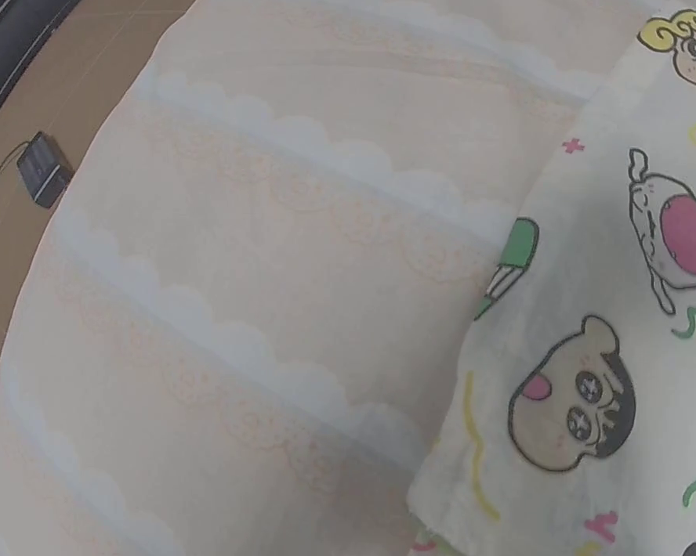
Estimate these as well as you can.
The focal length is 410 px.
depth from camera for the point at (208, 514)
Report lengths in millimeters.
130

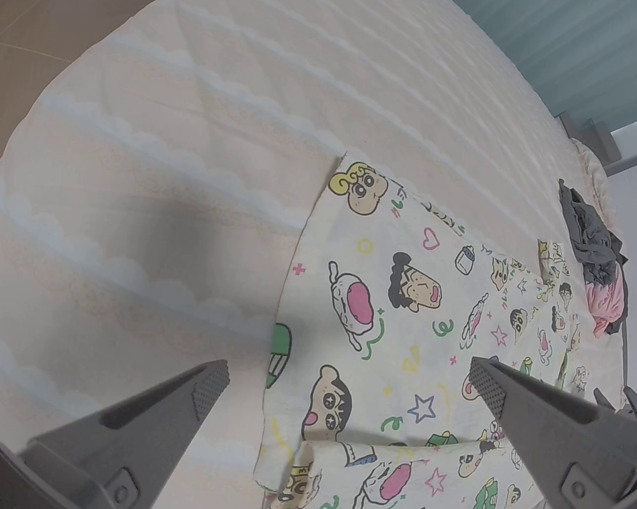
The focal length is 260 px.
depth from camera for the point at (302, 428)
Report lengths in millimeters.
133

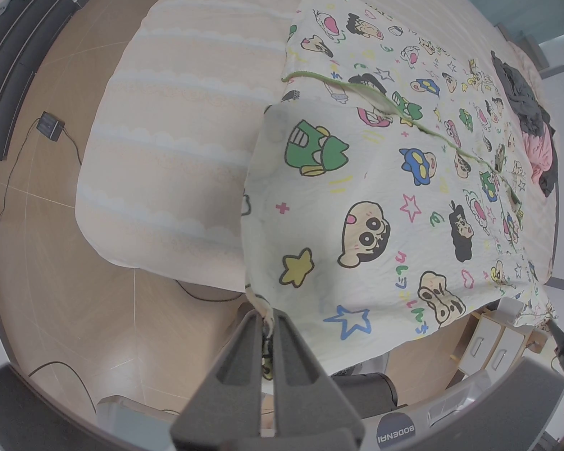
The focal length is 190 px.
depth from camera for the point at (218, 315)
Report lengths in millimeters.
621

